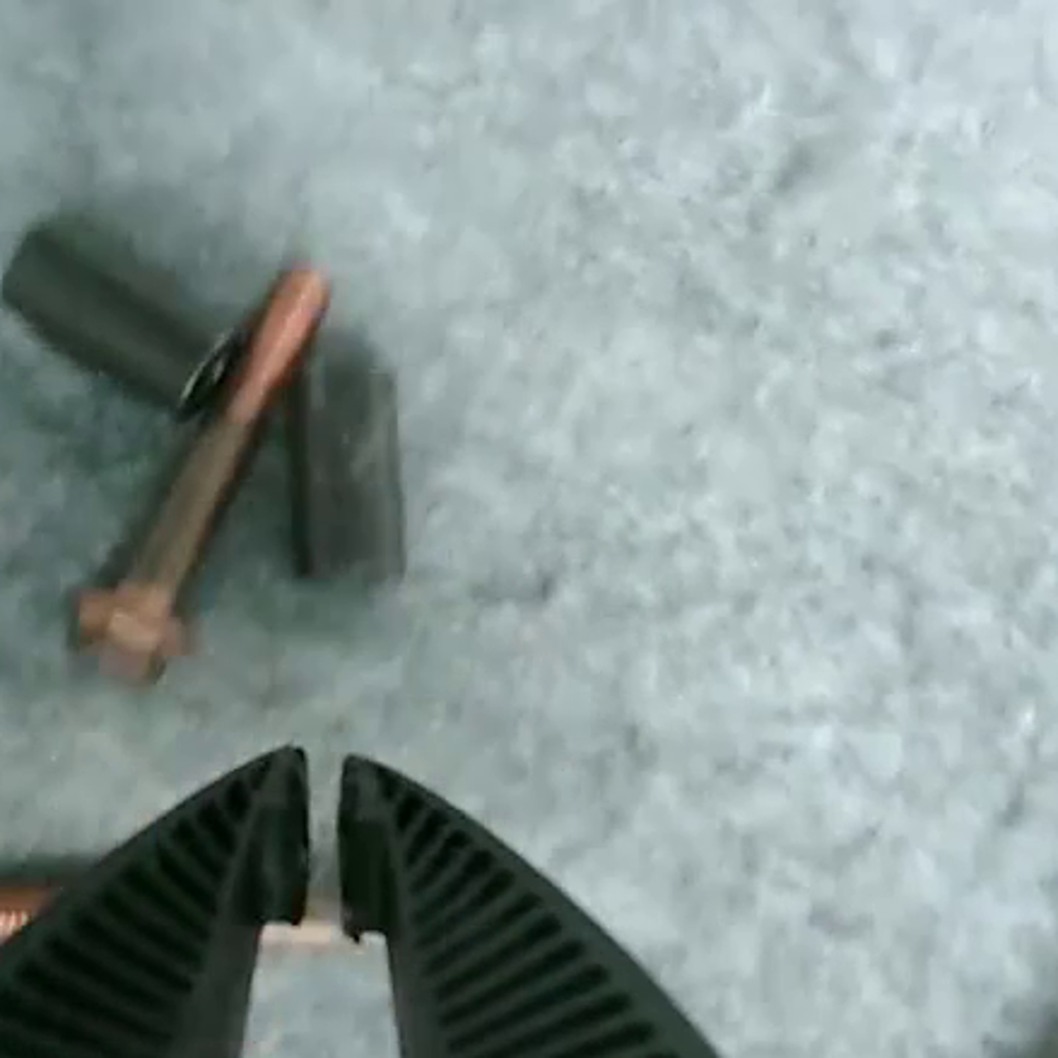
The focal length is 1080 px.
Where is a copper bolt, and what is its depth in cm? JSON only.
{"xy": [131, 625], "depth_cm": 15.9}
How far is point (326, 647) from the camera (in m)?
0.17
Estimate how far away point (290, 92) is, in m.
0.19
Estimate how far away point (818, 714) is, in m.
0.18
